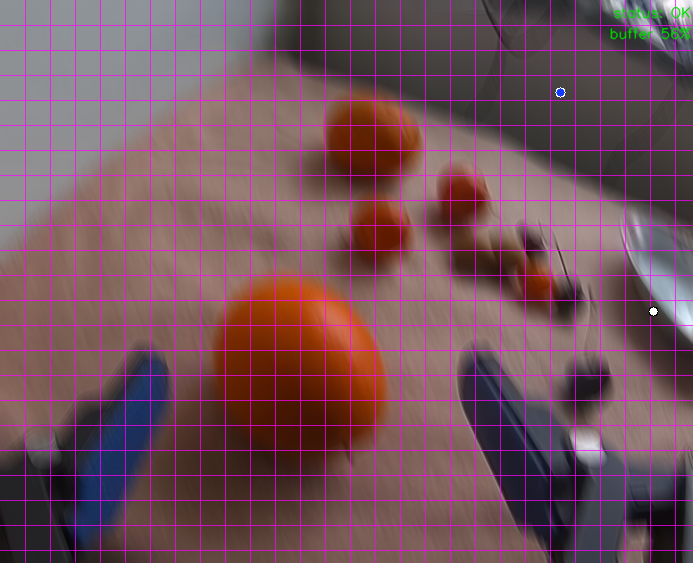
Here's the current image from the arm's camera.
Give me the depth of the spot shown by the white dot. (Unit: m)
0.301
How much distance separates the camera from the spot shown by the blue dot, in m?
0.524
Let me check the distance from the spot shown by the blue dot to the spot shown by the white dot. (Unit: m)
0.359
